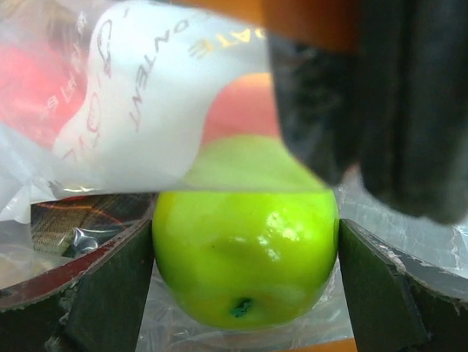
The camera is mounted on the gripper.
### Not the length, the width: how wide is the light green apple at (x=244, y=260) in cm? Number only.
7.0

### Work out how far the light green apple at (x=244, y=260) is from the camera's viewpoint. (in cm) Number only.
11.6

